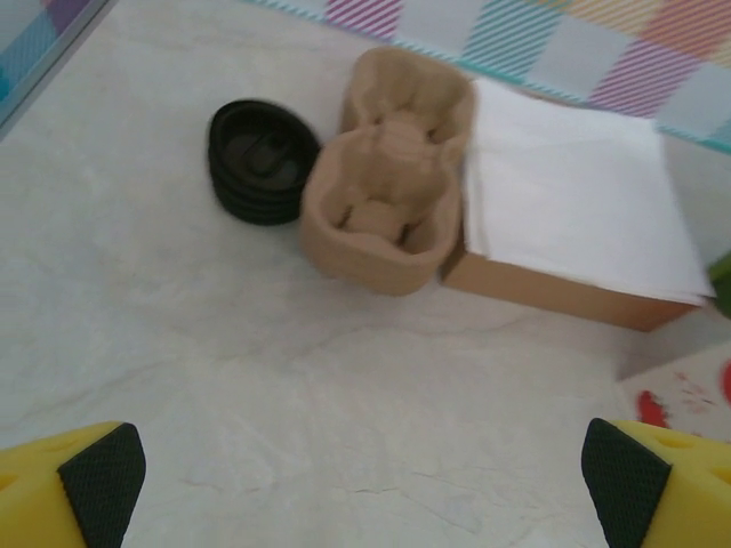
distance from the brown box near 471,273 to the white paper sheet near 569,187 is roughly 4.8 inches
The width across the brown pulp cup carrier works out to 4.0 inches.
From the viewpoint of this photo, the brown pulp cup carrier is 13.9 inches away.
